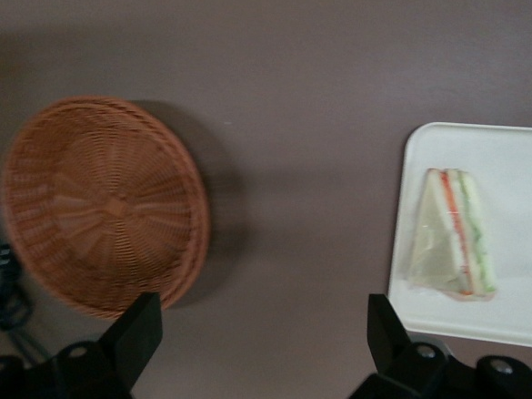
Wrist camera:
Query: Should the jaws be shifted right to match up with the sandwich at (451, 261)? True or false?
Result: true
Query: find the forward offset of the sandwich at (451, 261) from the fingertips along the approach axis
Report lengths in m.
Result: The sandwich at (451, 261) is 0.233m ahead.
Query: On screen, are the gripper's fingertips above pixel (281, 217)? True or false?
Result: False.
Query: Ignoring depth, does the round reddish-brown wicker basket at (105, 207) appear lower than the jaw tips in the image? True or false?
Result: False.
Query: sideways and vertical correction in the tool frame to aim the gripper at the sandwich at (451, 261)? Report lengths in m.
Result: Shift 0.197m right and 0.076m down.
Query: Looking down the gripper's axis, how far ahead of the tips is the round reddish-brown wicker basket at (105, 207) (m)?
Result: 0.323m ahead.
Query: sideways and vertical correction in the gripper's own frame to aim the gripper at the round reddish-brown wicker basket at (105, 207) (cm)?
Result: Move 24.5cm left and 3.2cm down.
